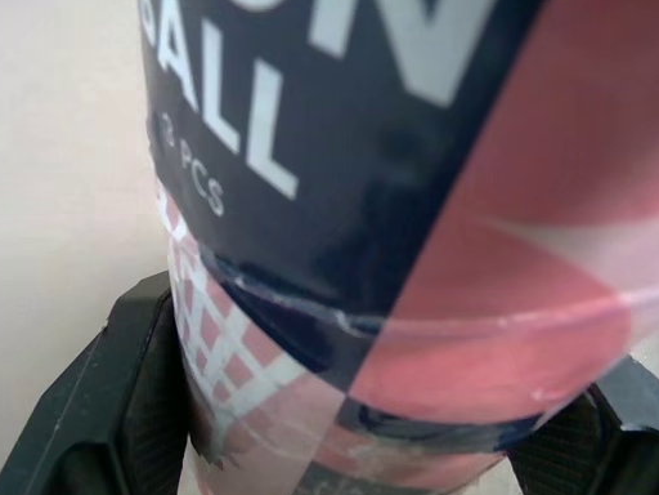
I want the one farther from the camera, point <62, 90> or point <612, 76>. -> point <62, 90>
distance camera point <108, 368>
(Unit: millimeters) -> around 63 mm
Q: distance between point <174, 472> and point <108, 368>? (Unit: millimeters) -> around 22 mm
